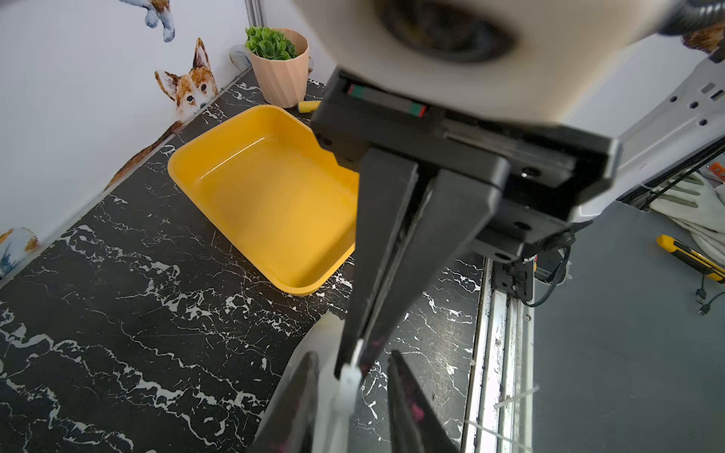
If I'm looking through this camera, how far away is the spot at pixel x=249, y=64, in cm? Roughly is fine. I'd say 72 cm.
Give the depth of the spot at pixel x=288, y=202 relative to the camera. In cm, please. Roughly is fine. Around 50 cm.
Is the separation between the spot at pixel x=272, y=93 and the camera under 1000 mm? yes
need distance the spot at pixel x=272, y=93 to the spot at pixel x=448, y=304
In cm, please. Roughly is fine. 56 cm or so.
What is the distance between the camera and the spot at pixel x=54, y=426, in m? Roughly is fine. 0.31 m, roughly.
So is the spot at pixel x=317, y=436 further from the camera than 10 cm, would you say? yes
